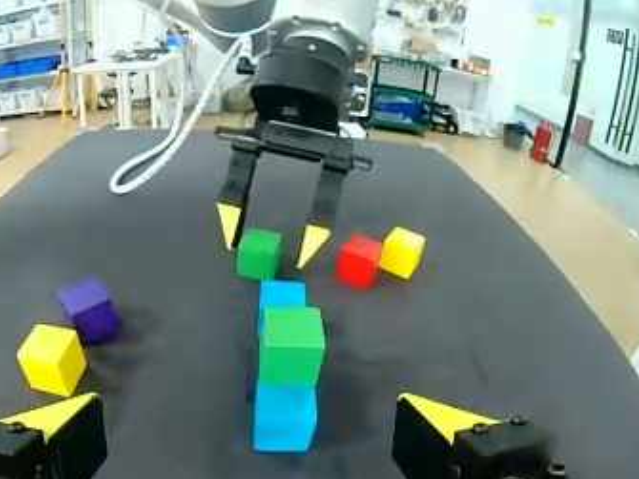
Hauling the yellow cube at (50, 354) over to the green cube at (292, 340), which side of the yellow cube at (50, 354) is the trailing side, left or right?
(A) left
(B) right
A
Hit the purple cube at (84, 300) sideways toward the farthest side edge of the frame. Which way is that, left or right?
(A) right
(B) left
A
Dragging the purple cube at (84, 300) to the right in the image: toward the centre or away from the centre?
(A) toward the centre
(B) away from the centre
A
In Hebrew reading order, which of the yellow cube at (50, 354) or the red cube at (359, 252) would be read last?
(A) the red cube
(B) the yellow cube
B
